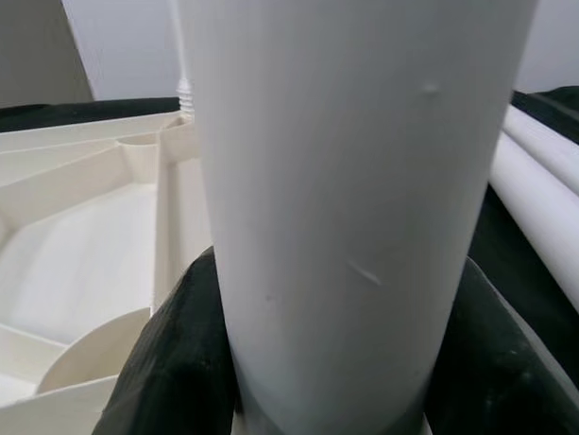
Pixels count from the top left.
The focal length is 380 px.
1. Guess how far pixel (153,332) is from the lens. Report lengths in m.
Maybe 0.06 metres.
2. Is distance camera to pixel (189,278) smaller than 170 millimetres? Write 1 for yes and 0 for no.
1
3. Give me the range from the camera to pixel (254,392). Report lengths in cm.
Around 6 centimetres.
